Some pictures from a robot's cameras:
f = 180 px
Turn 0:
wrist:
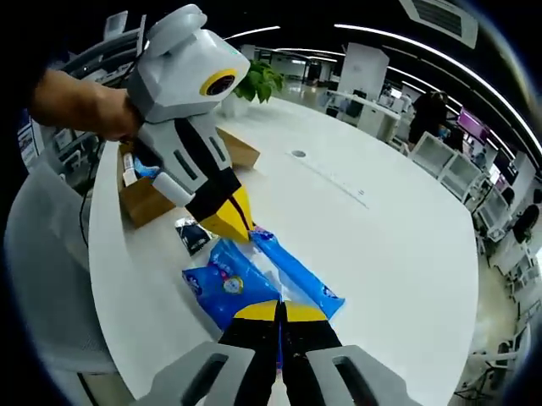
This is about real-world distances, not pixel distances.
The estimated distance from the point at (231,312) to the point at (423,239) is 0.437 metres.
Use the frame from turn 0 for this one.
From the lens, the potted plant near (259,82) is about 0.563 metres away.
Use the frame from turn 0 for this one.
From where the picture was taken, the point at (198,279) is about 0.140 metres away.
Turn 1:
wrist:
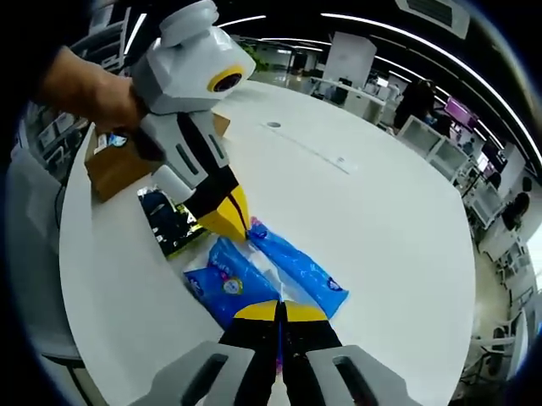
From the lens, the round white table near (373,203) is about 0.301 metres away.
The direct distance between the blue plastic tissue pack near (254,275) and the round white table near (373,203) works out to 0.268 metres.
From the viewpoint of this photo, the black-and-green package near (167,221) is 0.203 metres away.
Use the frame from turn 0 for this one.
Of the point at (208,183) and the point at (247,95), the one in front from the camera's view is the point at (208,183).
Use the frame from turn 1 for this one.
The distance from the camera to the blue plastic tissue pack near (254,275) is 0.127 metres.
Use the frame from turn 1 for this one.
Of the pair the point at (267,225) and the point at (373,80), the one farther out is the point at (373,80).
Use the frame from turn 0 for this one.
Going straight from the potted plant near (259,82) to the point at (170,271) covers 0.710 metres.
